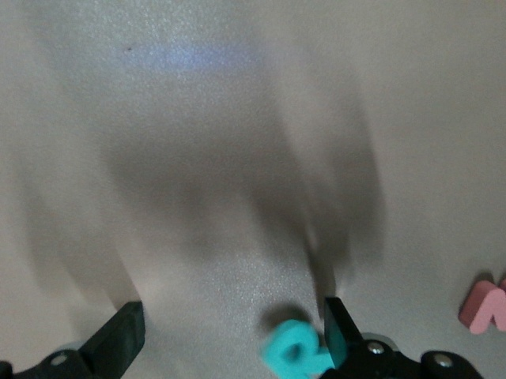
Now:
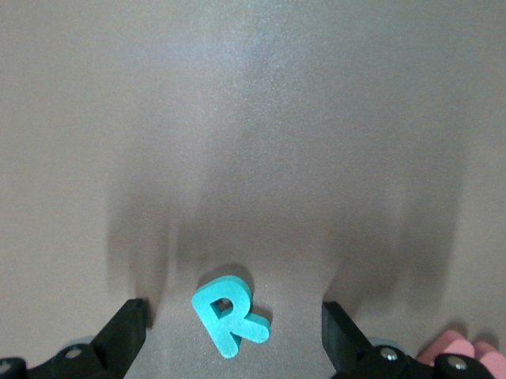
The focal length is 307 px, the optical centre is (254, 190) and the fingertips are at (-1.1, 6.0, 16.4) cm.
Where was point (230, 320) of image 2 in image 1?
[300, 364]
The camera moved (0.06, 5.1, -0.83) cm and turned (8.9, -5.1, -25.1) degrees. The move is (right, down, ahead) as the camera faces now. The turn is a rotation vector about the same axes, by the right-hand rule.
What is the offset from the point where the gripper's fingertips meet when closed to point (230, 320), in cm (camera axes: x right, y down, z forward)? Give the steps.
In image 1: (300, 364)
Lens distortion: small
Corrected for the turn = (300, 364) rotated by (-8.9, 5.1, 25.1) degrees = (235, 444)
Disparity in y = 444 - 320 = 124 px
Pixels from centre = 444 - 190 = 254 px
Depth = (focal length × move down - pixels from centre × move ahead) / disparity = (307 × 5.1 - 254 × (-0.83)) / 124 = (1565.7 - (-210.82)) / 124 = 1776.52 / 124 = 14.3 cm
Right of the camera = (x - centre x) × depth / focal length = (230 - 254) × 14.3 / 307 = -1.1 cm
Down from the camera = (y - centre y) × depth / focal length = (320 - 190) × 14.3 / 307 = 6.1 cm
From the fingertips = (right, down, depth) - fingertips = (-1.1, 6.1, 14.3) - (-1.1, 6.0, 16.4) = (0.0, 0.1, -2.1) cm
Between the fingers? yes
